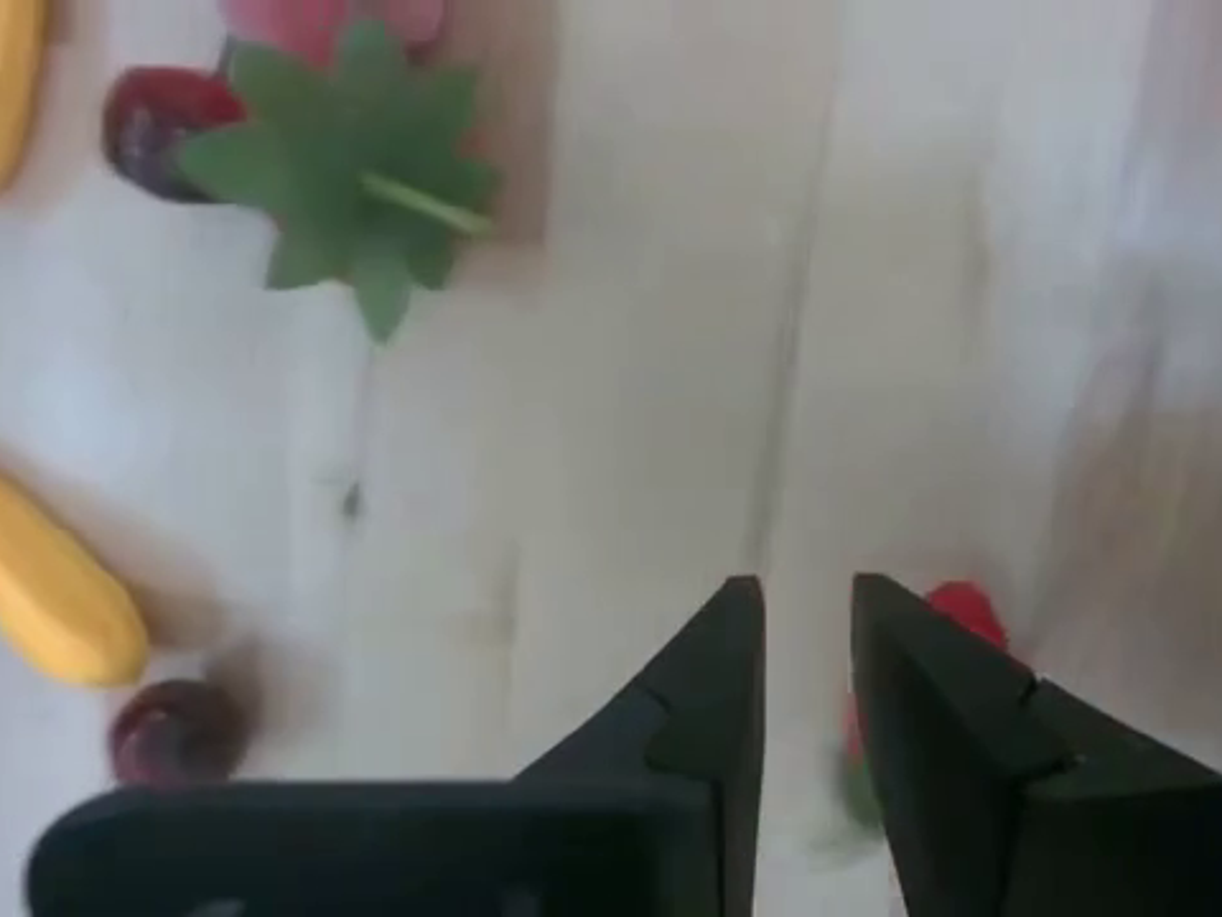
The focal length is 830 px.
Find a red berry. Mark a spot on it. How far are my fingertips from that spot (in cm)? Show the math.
Where the fingertips would meet: pixel (808, 605), depth ≈ 10.9 cm
Red berry: pixel (169, 103), depth ≈ 12.4 cm
Forward = object depth - fingertip depth = 12.4 - 10.9 = 1.5 cm
Right of the fingertips ≈ -9.5 cm
Down from the fingertips ≈ -7.3 cm
Distance = √(forward² + right² + down²) = √(1.5² + (-9.5)² + (-7.3)²) = 12.1 cm
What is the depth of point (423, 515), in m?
0.149
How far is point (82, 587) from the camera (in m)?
0.155
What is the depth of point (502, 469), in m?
0.145
